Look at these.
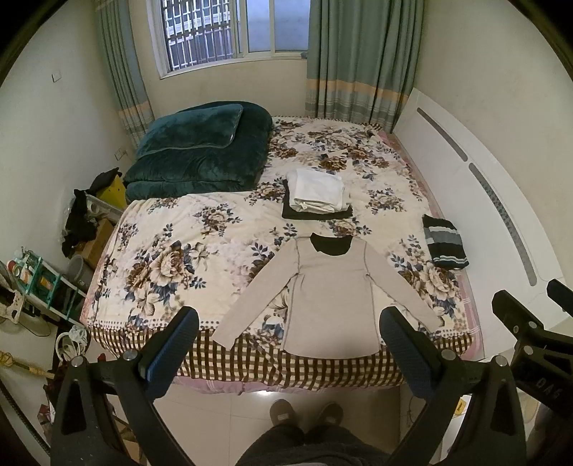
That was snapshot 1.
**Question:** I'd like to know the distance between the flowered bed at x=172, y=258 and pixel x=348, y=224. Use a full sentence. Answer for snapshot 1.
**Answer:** A string stretched from the flowered bed at x=172, y=258 to pixel x=348, y=224 would measure 0.752 m.

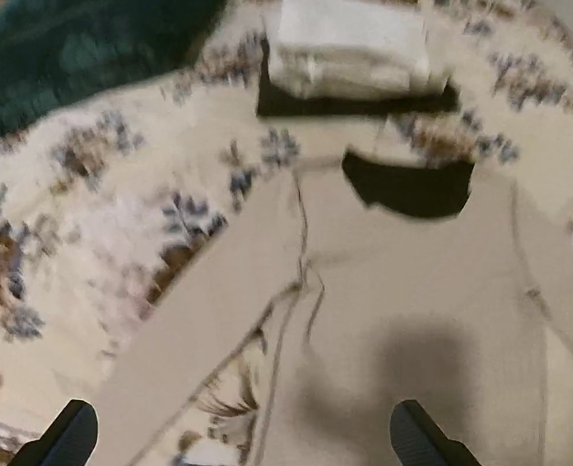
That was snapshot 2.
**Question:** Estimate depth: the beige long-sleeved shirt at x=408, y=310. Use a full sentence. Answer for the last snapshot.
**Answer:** The beige long-sleeved shirt at x=408, y=310 is at a depth of 0.351 m.

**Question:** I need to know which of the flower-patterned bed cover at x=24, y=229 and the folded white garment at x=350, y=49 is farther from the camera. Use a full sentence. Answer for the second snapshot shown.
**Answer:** Ranking the flower-patterned bed cover at x=24, y=229 and the folded white garment at x=350, y=49 by depth, the farther comes out as the flower-patterned bed cover.

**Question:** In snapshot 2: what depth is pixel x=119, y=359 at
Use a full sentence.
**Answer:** The image puts pixel x=119, y=359 at a depth of 0.357 m.

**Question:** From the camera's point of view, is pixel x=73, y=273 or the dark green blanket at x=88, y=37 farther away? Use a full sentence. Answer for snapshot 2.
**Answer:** Depth comparison of the dark green blanket at x=88, y=37 and pixel x=73, y=273: the farther is the dark green blanket at x=88, y=37.

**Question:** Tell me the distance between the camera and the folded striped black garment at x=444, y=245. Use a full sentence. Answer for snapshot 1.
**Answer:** From the lens, the folded striped black garment at x=444, y=245 is about 0.801 m away.

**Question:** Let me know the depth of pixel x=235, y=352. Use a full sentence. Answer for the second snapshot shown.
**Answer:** Seen from the camera, pixel x=235, y=352 lies at a depth of 0.350 m.

